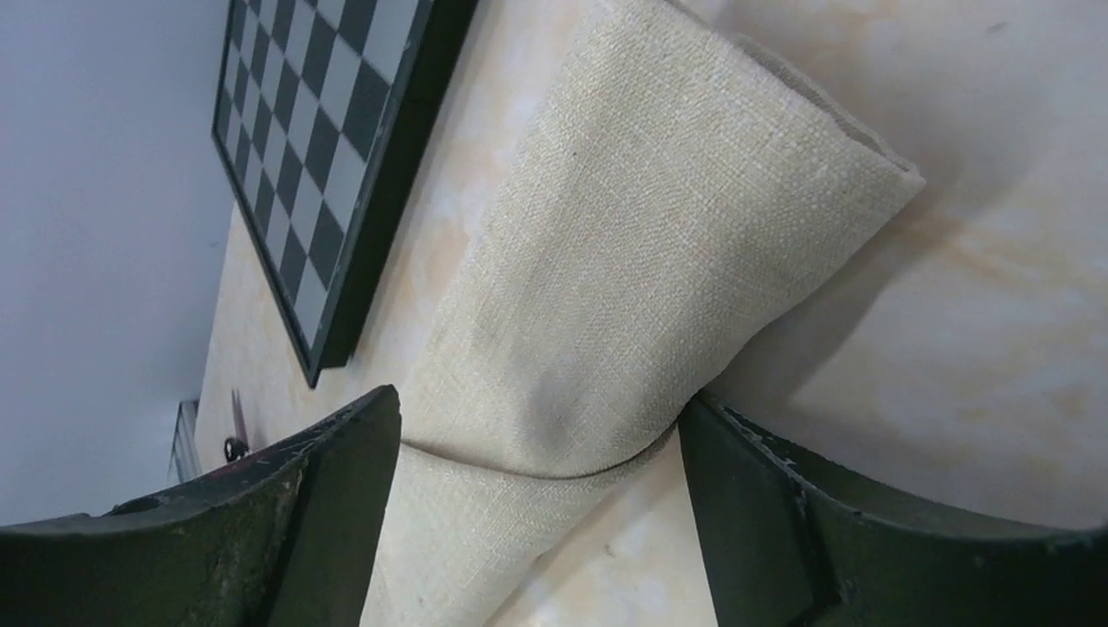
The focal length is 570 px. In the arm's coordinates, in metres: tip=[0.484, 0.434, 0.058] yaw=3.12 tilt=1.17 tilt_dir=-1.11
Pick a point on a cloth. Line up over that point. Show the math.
Cloth: pixel (627, 261)
Spot straight below the gripper: (560, 394)
Offset right in the image ≈ 0.026 m
Offset up in the image ≈ 0.033 m
Image right, in the arm's axes = (cos(yaw), sin(yaw)) = (cos(3.12), sin(3.12)) = (-1.000, 0.022)
Image up, in the arm's axes = (-sin(yaw), cos(yaw)) = (-0.022, -1.000)
Move = offset right * image right + offset up * image up = 0.026 * (-1.000, 0.022) + 0.033 * (-0.022, -1.000) = (-0.027, -0.032) m
New position = tip + move = (0.484, 0.434) + (-0.027, -0.032) = (0.457, 0.402) m
Length of the move = sqrt((-0.027)^2 + (-0.032)^2) = 0.042 m
Already lined up (within 0.02 m)? 0.042 >= 0.02, so no
